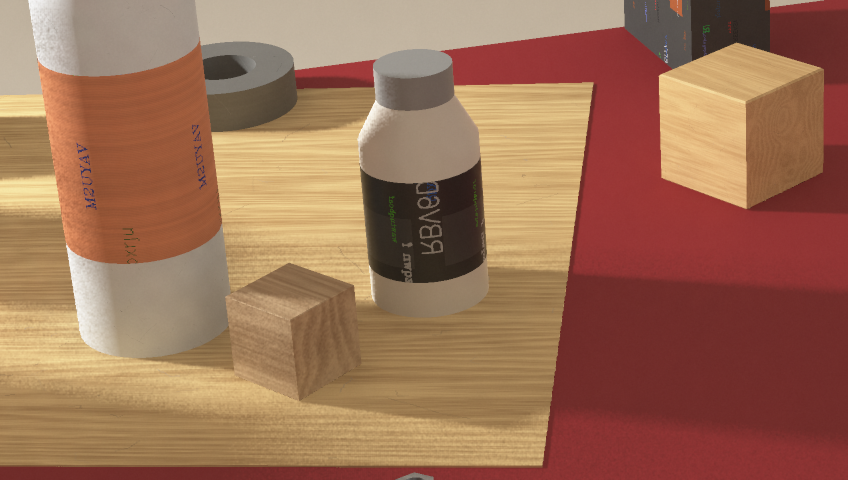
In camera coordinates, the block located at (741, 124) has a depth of 36.1 in.
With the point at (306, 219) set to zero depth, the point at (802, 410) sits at -6.7 in.
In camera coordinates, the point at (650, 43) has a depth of 43.3 in.
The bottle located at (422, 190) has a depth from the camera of 33.2 in.
